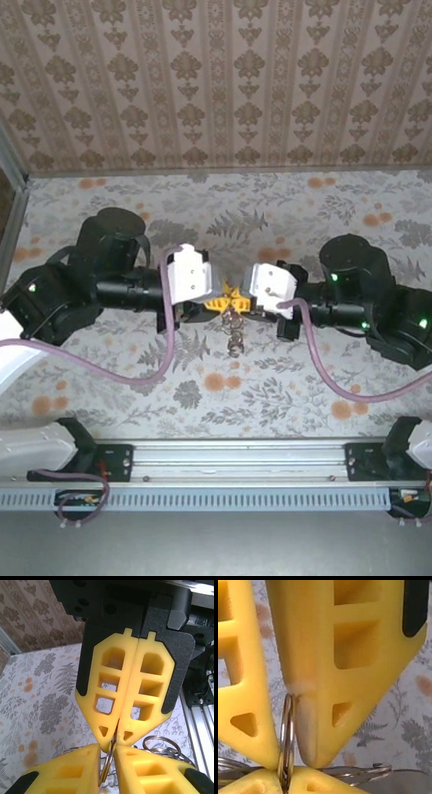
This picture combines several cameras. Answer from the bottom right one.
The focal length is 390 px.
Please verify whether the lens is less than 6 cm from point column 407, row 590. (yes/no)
No.
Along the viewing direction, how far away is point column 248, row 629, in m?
0.075 m.
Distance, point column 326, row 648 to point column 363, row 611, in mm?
11 mm.
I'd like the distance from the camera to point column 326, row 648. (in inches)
3.2 in.
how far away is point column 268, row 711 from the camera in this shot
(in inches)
3.3 in.
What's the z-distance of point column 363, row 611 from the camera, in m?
0.082 m.
